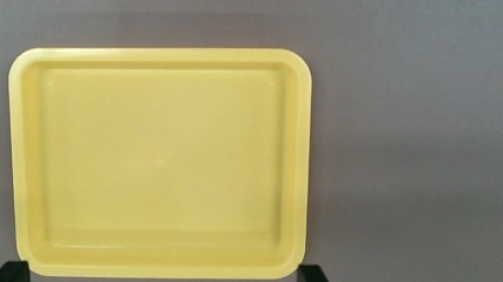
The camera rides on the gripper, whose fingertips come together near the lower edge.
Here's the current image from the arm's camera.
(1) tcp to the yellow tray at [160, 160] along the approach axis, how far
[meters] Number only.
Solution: 0.372
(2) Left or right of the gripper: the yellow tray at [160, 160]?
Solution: left
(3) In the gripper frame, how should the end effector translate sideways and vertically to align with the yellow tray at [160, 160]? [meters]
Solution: 0.030 left, 0.043 down
